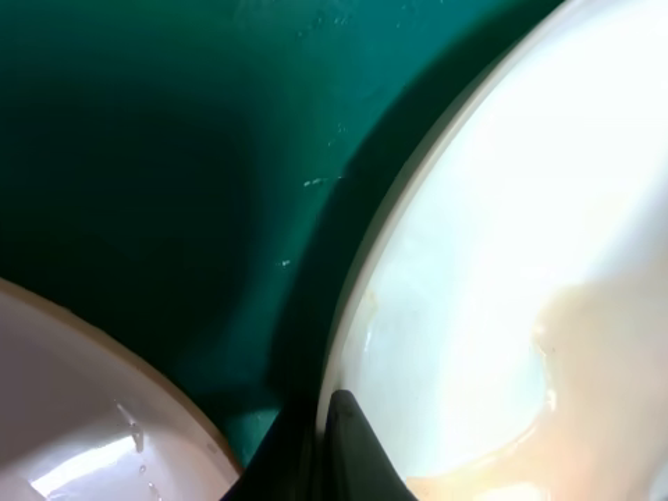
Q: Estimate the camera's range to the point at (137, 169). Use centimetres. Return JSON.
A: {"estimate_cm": 7.8}
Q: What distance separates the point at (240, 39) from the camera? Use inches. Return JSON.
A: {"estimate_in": 3.0}
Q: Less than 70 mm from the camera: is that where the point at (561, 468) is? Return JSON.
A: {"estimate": false}
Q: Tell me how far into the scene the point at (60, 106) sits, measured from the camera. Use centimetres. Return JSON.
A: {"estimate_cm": 7.1}
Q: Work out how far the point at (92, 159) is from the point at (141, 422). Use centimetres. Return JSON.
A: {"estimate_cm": 5.0}
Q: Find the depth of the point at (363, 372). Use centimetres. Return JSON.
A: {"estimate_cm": 9.5}
